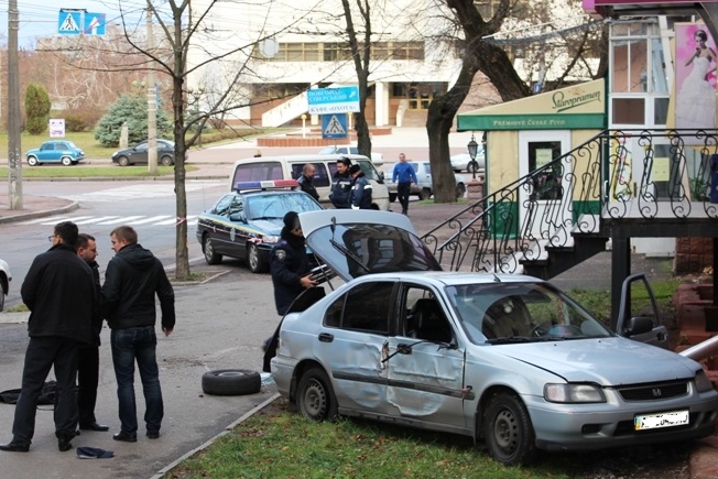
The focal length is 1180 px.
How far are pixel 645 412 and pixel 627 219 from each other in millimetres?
5512

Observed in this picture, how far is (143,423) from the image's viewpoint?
10.7 m

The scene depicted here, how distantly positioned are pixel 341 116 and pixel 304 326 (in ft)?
88.8

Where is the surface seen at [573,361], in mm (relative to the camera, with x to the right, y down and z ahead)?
(1573, 898, 8670)

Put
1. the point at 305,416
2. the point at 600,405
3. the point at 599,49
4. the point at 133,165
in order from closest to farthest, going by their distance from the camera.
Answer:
1. the point at 600,405
2. the point at 305,416
3. the point at 599,49
4. the point at 133,165

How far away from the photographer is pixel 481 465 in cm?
881

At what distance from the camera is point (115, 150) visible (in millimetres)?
76414

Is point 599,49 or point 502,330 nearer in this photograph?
point 502,330

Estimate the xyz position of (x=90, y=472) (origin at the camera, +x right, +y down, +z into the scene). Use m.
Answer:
(-2.05, 1.78, 8.92)

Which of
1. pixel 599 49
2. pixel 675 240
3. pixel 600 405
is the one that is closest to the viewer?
pixel 600 405

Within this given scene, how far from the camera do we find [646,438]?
8469mm

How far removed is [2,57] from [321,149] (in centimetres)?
2444

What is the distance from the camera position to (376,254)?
480 inches

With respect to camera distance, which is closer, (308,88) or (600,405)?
(600,405)

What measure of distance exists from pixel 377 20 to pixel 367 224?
5145cm

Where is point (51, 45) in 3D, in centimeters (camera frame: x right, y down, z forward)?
(-1780, -1121, 6763)

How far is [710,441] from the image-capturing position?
911cm

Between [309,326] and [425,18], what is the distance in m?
32.8

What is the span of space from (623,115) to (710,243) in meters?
2.97

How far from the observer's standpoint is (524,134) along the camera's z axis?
26539 mm

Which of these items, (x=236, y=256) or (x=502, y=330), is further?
(x=236, y=256)

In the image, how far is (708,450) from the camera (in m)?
8.79

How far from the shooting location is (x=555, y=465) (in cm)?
881
